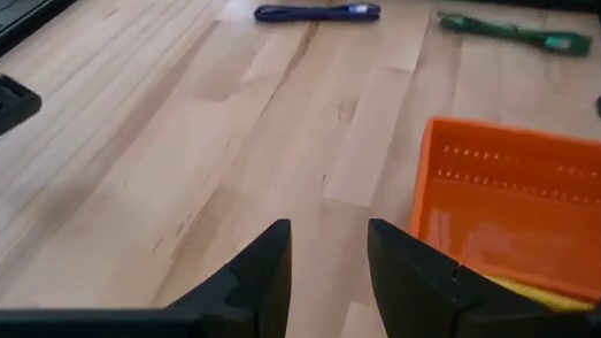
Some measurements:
* **extra camera distance the spot at pixel (x=2, y=205) compared to the spot at pixel (x=349, y=245):** 4.8 cm
* **the spot at pixel (x=513, y=62)-the spot at pixel (x=583, y=210) closer to camera:** the spot at pixel (x=583, y=210)
* **line length the spot at pixel (x=432, y=108) to the spot at pixel (x=12, y=145):** 44.0 cm
